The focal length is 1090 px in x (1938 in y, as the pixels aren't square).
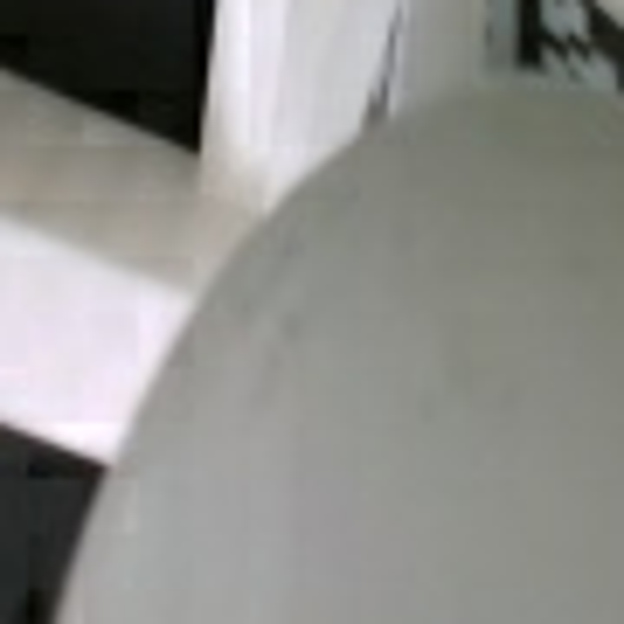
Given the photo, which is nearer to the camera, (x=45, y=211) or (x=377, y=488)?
(x=377, y=488)

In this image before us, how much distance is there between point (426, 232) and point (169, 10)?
0.487ft

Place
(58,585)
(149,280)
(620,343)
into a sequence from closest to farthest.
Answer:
1. (620,343)
2. (149,280)
3. (58,585)

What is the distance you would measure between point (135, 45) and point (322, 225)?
0.147m

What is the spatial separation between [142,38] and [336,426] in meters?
0.153

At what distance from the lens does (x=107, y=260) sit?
7.06 inches

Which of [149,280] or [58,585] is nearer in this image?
[149,280]

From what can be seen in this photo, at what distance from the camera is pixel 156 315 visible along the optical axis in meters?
0.179

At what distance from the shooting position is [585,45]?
9.7 centimetres

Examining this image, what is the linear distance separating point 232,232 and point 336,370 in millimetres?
138

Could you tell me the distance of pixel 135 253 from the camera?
0.596 ft

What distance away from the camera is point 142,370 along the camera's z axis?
18.2 cm

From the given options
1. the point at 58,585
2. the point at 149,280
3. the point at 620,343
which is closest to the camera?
the point at 620,343

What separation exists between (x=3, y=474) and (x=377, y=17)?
0.456 feet

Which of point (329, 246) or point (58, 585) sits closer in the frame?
point (329, 246)

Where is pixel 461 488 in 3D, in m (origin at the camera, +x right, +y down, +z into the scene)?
(0.007, 0.005, 0.051)

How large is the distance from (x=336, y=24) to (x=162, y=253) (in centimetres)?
6.0

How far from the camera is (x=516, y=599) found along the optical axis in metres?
0.050

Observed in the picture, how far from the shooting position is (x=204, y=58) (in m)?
0.200

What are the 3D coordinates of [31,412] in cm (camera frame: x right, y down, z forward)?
(-4.4, 0.9, 18.6)

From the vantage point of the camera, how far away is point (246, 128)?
19.3 centimetres

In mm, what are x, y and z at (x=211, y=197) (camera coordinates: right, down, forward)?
(-17, -11, 197)

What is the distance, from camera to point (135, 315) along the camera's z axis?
0.180 meters
